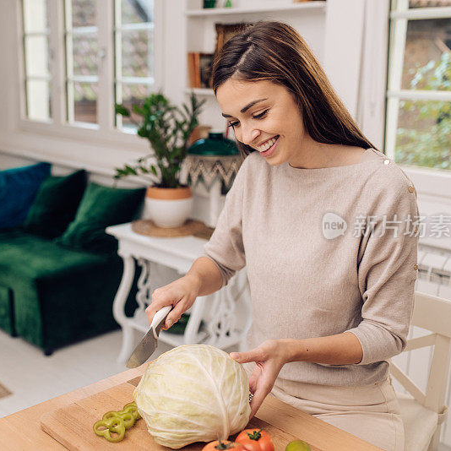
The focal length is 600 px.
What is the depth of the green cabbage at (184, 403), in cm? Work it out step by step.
Endpoints: (133, 395), (249, 395)
Physical size ≈ 18.8 cm
Size in the image = 249 - 133 = 116 px
Depth = focal length × physical size / size in the image = 600 × 18.8 / 116 = 97.2 cm
